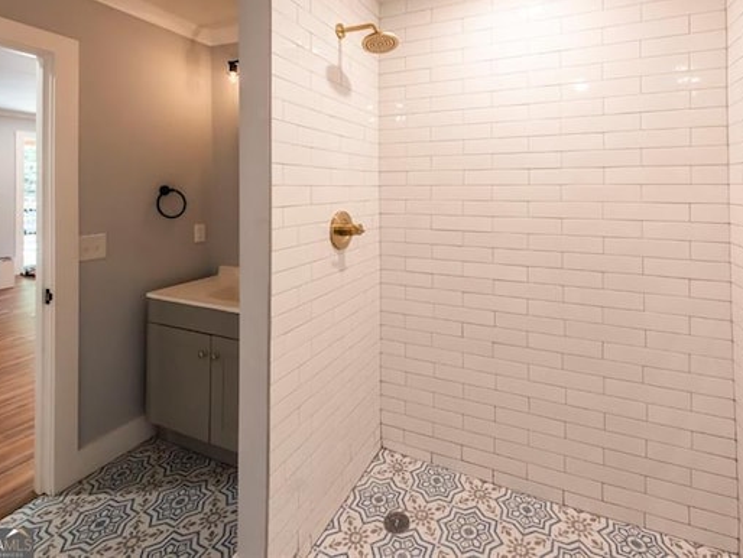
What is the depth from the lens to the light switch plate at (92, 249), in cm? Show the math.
Edges: (93, 233), (93, 260)
Physical size across the view ≈ 13.1 cm
Size in the image = 260 - 233 = 27 px
Focal length ≈ 400 px
Depth = focal length × physical size / size in the image = 400 × 13.1 / 27 = 194.1 cm
